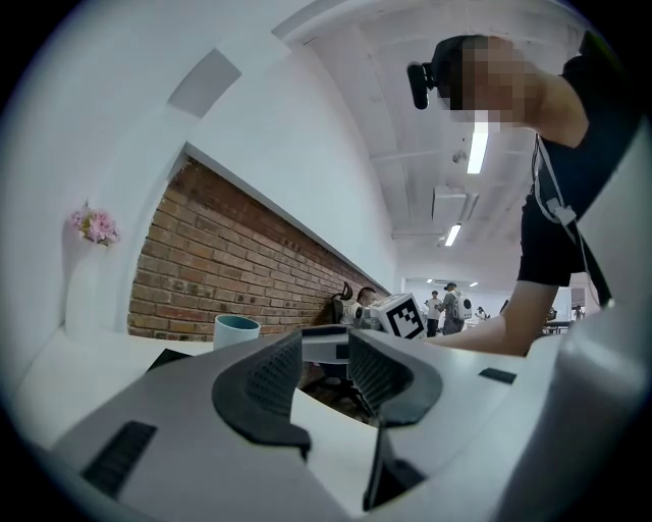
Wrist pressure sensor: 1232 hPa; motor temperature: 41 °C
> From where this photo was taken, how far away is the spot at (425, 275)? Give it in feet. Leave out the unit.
13.5
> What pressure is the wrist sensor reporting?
The wrist sensor is reporting a pressure of 1232 hPa.
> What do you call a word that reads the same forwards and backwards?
A palindrome
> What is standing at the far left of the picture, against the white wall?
A white vase with pink flowers
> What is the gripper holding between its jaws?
Nothing; the jaws are empty
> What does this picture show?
A fisheye view past a gripper's dark jaws shows a white tabletop with a few items on it, a brick wall section, and people in a bright white room.
